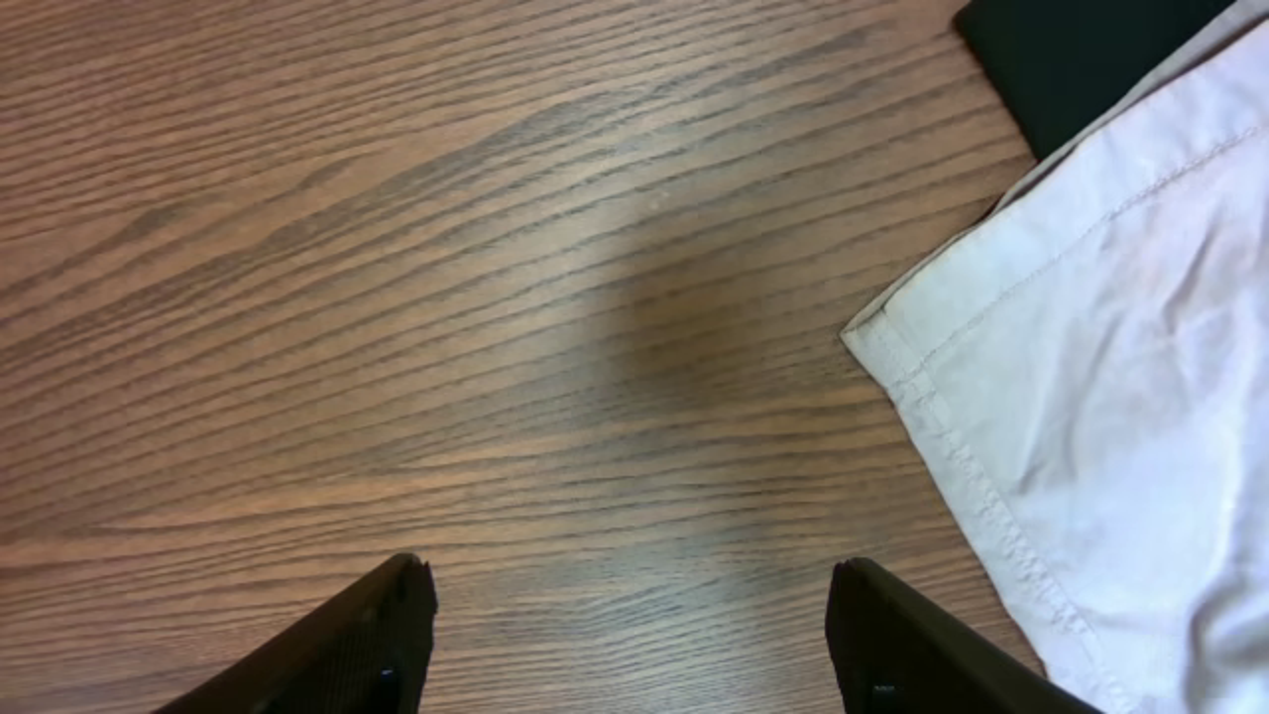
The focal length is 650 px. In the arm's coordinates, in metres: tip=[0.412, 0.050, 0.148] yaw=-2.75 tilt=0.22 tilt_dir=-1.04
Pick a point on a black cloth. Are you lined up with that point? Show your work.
Black cloth: at (1067, 50)
Going straight down, the gripper lands at: (643, 361)
Gap right in the picture ≈ 0.139 m
Gap up in the picture ≈ 0.109 m
Picture right, in the arm's axes = (cos(yaw), sin(yaw)) = (cos(-2.75), sin(-2.75)) = (-0.924, -0.382)
Picture up, in the arm's axes = (-sin(yaw), cos(yaw)) = (0.382, -0.924)
Move = gap right × picture right + gap up × picture up = 0.139 × (-0.924, -0.382) + 0.109 × (0.382, -0.924) = (-0.087, -0.154) m
New position = tip + move = (0.412, 0.050) + (-0.087, -0.154) = (0.325, -0.104) m
Distance to move = √((-0.087)² + (-0.154)²) = 0.177 m
Lined up (within 0.02 m)? 0.177 ≥ 0.02, so no
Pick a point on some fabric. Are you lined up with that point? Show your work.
Fabric: at (1063, 350)
Going straight down, the gripper lands at: (643, 361)
Gap right in the picture ≈ 0.152 m
Gap up in the picture ≈ 0.009 m
Picture right, in the arm's axes = (cos(yaw), sin(yaw)) = (cos(-2.75), sin(-2.75)) = (-0.924, -0.382)
Picture up, in the arm's axes = (-sin(yaw), cos(yaw)) = (0.382, -0.924)
Move = gap right × picture right + gap up × picture up = 0.152 × (-0.924, -0.382) + 0.009 × (0.382, -0.924) = (-0.137, -0.066) m
New position = tip + move = (0.412, 0.050) + (-0.137, -0.066) = (0.275, -0.016) m
Distance to move = √((-0.137)² + (-0.066)²) = 0.152 m
Lined up (within 0.02 m)? 0.152 ≥ 0.02, so no
